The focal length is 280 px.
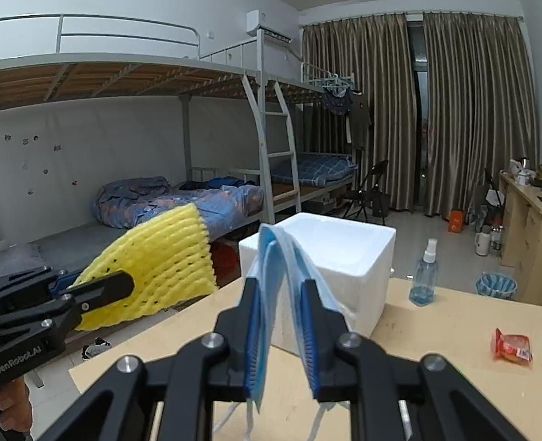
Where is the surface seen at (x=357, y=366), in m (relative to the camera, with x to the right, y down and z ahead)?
(0.024, 0.041, 0.069)

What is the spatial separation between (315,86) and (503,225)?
2.313 m

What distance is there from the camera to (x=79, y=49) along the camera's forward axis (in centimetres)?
158.6

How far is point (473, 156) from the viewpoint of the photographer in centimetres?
268.3

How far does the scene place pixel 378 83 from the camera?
3.197 m

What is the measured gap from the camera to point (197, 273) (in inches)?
6.66

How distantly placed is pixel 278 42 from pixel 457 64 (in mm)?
2409

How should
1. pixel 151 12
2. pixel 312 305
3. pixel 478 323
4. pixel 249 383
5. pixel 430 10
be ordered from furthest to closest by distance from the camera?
pixel 430 10, pixel 151 12, pixel 478 323, pixel 312 305, pixel 249 383

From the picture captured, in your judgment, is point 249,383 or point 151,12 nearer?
point 249,383

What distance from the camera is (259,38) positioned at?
177.4 cm

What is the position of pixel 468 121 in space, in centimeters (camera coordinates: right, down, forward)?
(235.7, -117.4, 261.1)

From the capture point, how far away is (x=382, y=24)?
2.878 metres

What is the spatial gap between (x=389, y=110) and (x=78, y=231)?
3640 millimetres

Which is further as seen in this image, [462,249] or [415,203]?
[415,203]

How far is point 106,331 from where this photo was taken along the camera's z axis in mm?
1363

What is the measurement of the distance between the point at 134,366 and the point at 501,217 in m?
3.063

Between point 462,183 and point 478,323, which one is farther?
point 462,183

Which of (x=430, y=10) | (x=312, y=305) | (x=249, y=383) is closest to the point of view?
(x=249, y=383)

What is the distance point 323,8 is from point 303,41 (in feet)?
2.146

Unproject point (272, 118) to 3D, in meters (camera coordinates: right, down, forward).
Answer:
(0.019, -1.325, 3.506)

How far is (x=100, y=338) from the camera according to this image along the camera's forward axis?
46.87 inches

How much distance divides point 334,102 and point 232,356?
117.16 inches

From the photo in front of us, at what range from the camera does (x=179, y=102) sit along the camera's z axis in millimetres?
2425
